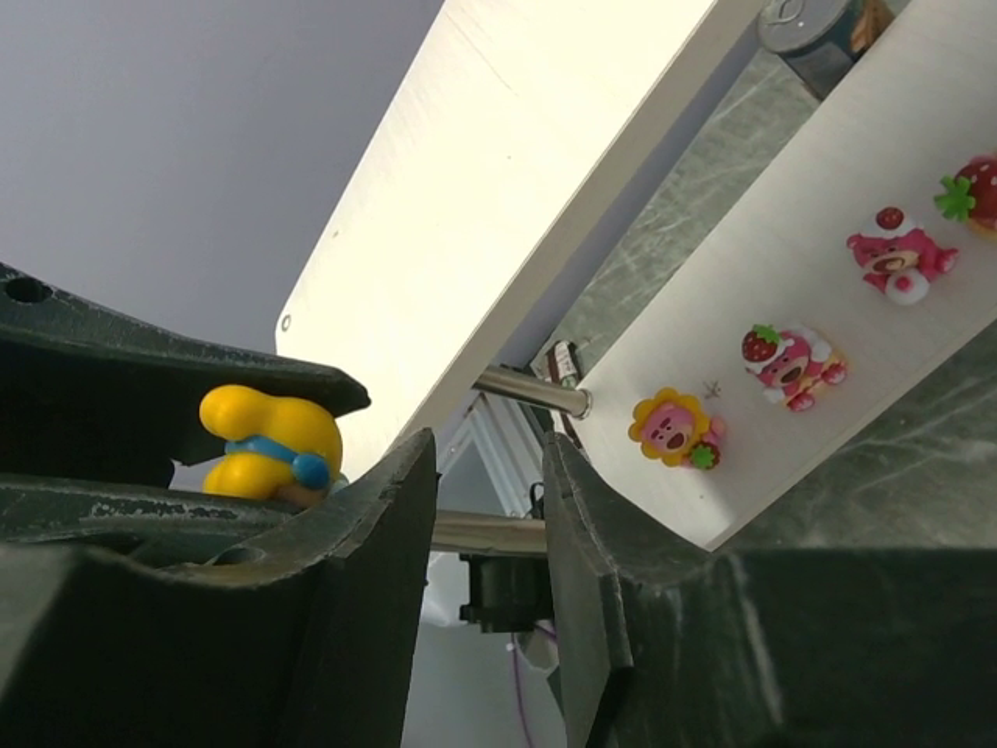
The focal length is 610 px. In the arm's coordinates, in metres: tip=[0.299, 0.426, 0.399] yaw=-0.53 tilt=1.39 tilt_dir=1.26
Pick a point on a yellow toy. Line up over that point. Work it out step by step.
Yellow toy: pixel (285, 443)
Going straight down, the gripper lands at: (951, 554)
Gap right in the image ≈ -0.015 m
Gap up in the image ≈ -0.004 m
Image right, in the arm's axes = (cos(yaw), sin(yaw)) = (cos(-0.53), sin(-0.53)) = (0.863, -0.506)
Image up, in the arm's axes = (-sin(yaw), cos(yaw)) = (0.506, 0.863)
Move = gap right × image right + gap up × image up = -0.015 × (0.863, -0.506) + (-0.004) × (0.506, 0.863) = (-0.015, 0.004) m
Target = tip + move = (0.299, 0.426) + (-0.015, 0.004) = (0.284, 0.430) m
Length of the move = √((-0.015)² + 0.004²) = 0.016 m
Lined up before the move (within 0.02 m)? 0.016 < 0.02, so yes
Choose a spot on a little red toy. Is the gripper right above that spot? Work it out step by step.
Little red toy: pixel (901, 261)
Going straight down, the gripper lands at: (951, 554)
Gap right in the image ≈ 0.030 m (as if seen from straight overhead; perspective puts the point's pixel left of the landing spot)
Gap up in the image ≈ 0.155 m
Image right, in the arm's axes = (cos(yaw), sin(yaw)) = (cos(-0.53), sin(-0.53)) = (0.863, -0.506)
Image up, in the arm's axes = (-sin(yaw), cos(yaw)) = (0.506, 0.863)
Move = gap right × image right + gap up × image up = 0.030 × (0.863, -0.506) + 0.155 × (0.506, 0.863) = (0.104, 0.119) m
Target = tip + move = (0.299, 0.426) + (0.104, 0.119) = (0.403, 0.545) m
Length of the move = √(0.104² + 0.119²) = 0.158 m
Lined up (within 0.02 m)? 0.158 ≥ 0.02, so no
